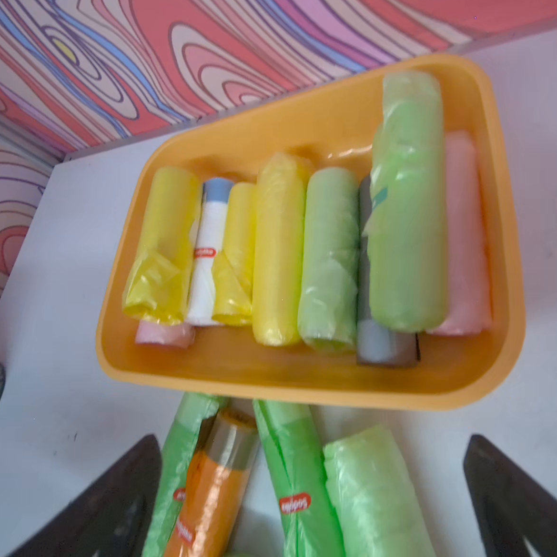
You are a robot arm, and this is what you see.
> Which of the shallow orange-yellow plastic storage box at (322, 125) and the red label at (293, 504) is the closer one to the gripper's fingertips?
The red label
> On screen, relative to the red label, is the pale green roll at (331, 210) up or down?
Up
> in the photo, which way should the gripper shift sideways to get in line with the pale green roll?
Right
